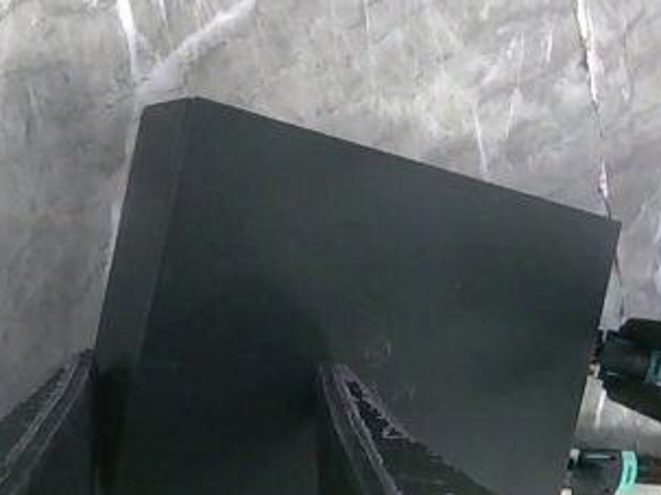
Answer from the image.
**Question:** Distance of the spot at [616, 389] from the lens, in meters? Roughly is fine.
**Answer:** Maybe 0.20 meters.

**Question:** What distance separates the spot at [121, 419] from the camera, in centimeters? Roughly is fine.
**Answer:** About 13 centimeters.

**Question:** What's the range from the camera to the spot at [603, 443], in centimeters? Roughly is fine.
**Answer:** The camera is 22 centimeters from the spot at [603, 443].

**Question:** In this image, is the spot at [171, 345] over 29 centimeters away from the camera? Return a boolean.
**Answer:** false

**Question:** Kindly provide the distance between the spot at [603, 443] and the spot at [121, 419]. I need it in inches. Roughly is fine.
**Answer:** Approximately 6 inches.

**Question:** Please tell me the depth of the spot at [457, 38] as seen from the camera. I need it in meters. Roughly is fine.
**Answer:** 0.19 meters, roughly.

